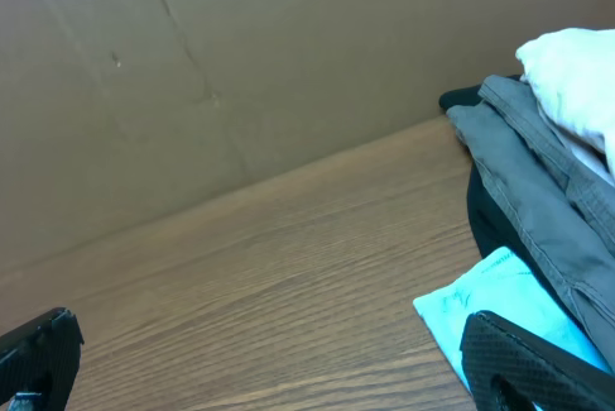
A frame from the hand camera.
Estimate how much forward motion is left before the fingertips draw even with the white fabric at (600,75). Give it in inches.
Around 11.6 in forward.
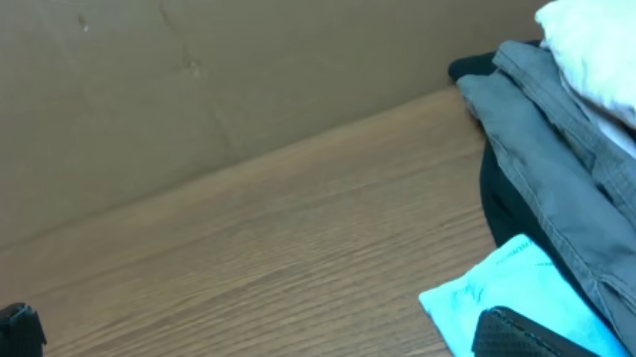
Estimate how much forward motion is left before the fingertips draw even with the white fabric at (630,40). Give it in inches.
Around 11.6 in forward.
